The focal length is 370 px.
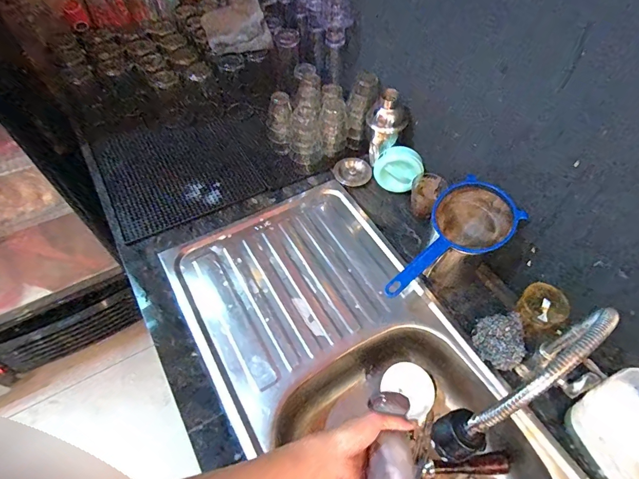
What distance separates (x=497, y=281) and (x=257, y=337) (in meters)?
0.459

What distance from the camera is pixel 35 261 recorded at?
1191 mm

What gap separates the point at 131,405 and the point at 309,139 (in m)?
1.372

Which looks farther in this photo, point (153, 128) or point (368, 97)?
point (153, 128)

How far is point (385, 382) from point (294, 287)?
0.236 meters

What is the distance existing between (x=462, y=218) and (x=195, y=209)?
0.545 m

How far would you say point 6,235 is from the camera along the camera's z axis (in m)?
1.098

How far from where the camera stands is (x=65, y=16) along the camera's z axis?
1282 mm

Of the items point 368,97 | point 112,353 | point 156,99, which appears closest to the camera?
point 368,97

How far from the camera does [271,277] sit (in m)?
0.699

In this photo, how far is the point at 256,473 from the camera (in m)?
0.404

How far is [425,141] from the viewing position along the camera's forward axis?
773 millimetres

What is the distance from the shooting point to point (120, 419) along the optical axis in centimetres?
153.3

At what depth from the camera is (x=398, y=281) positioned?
0.588m

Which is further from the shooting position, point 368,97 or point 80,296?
point 80,296

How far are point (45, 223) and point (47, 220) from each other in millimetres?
12

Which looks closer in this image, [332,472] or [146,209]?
[332,472]

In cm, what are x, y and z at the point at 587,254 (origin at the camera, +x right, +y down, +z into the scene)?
(40.0, 2.3, 52.7)

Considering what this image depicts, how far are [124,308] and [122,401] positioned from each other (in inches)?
16.13

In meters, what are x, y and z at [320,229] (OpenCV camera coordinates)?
(0.003, -0.020, 0.778)

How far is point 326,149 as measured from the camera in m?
0.842

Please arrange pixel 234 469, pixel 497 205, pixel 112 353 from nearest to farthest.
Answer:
pixel 234 469, pixel 497 205, pixel 112 353

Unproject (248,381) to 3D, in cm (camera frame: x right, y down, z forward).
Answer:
(-11.1, 22.5, 59.3)
